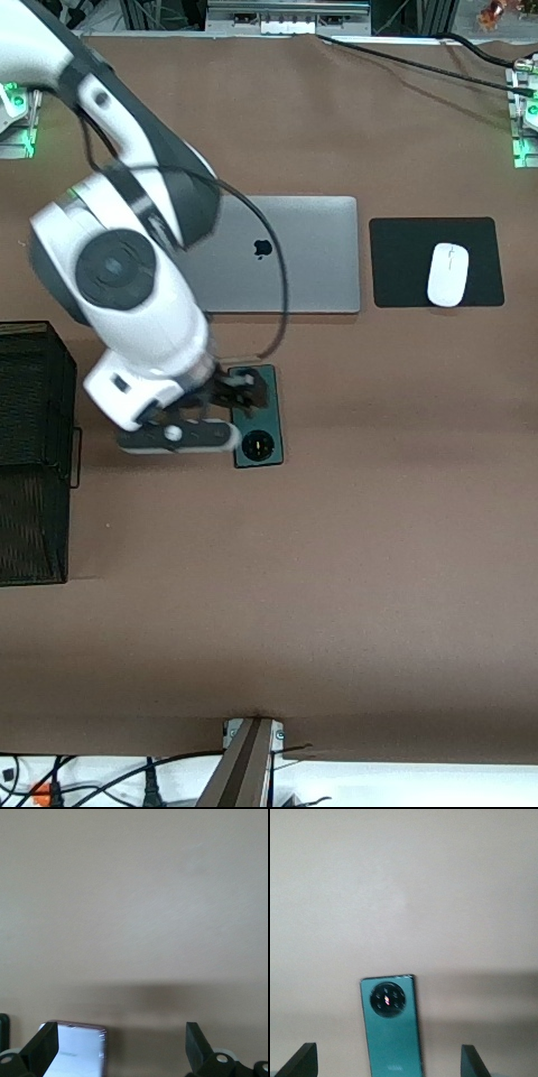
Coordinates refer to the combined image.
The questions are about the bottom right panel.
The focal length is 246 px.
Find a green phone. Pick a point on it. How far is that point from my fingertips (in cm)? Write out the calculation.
Where the fingertips would meet: at (391, 1050), depth ≈ 16.4 cm
Green phone: at (392, 1040), depth ≈ 32.0 cm
Forward = object depth - fingertip depth = 32.0 - 16.4 = 15.6 cm
Right of the fingertips ≈ -0.9 cm
Down from the fingertips ≈ 4.4 cm
Total distance = √(forward² + right² + down²) = √(15.6² + (-0.9)² + 4.4²) = 16.2 cm
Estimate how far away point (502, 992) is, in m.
0.301
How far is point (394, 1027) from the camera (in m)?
0.318
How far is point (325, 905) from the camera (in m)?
0.324
